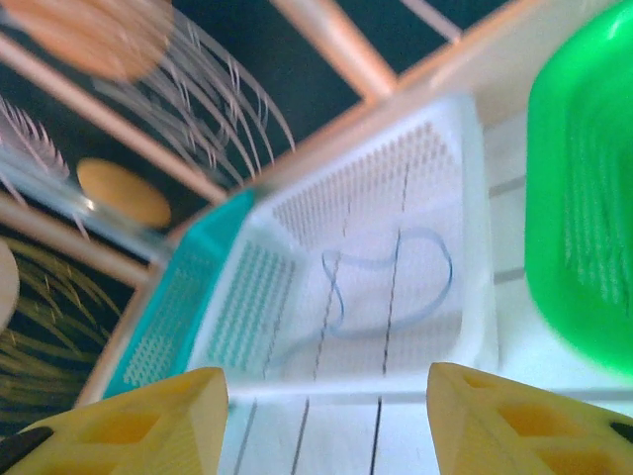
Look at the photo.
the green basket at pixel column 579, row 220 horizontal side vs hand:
Right
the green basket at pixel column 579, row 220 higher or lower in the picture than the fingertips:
Higher
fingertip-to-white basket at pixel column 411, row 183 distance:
36.2 centimetres
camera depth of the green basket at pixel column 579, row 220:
23.3 centimetres
